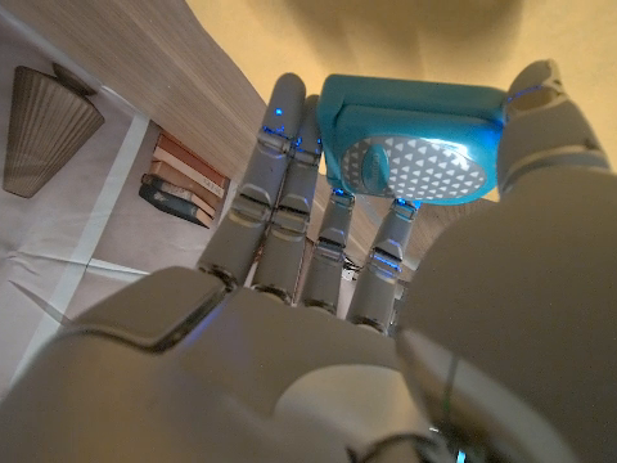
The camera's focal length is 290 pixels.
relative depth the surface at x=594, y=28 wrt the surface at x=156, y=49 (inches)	-5.6
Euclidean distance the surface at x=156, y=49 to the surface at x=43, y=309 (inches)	11.3
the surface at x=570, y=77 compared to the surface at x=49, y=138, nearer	surface at x=570, y=77
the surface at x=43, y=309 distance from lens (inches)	13.3
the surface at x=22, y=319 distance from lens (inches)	12.8
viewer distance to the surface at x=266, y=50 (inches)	7.7
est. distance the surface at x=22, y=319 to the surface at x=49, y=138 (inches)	7.1
